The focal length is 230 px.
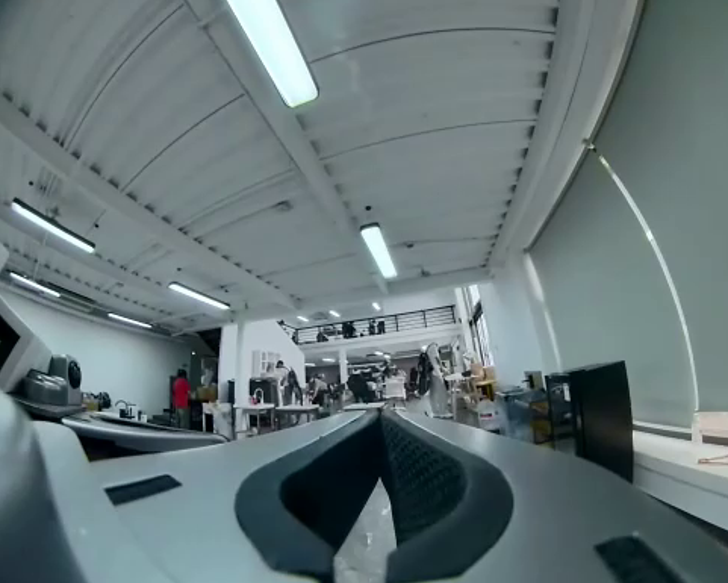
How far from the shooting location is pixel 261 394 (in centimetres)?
421.5

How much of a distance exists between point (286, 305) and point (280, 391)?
6.806 ft

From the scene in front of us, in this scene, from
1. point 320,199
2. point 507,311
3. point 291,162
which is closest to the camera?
point 291,162

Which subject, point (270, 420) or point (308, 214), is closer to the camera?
point (308, 214)

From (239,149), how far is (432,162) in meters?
1.55

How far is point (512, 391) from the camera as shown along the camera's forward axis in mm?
2277

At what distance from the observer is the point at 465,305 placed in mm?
5527

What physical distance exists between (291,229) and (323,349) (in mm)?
3914

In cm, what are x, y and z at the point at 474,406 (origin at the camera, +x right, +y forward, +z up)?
(218.5, 392.7, -231.3)

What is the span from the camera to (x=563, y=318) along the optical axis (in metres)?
1.89

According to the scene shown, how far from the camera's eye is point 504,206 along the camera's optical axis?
2277 millimetres

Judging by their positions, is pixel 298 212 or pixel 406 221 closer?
pixel 298 212

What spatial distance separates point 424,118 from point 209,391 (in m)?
6.04

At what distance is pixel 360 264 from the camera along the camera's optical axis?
333.3 centimetres

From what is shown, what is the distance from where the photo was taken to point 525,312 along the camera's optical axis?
8.169 feet

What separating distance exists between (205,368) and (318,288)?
3.91 m

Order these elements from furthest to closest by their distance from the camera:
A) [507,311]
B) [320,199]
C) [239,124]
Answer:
[507,311], [320,199], [239,124]

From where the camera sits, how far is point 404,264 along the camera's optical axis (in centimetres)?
342.9

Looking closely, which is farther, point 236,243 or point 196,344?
point 196,344

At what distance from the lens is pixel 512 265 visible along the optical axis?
274.5 cm

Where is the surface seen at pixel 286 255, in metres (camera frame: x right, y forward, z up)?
(-1.027, 2.962, 0.483)

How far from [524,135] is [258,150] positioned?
2144mm

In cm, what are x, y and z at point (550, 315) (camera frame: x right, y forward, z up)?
(218.9, 217.9, -27.4)
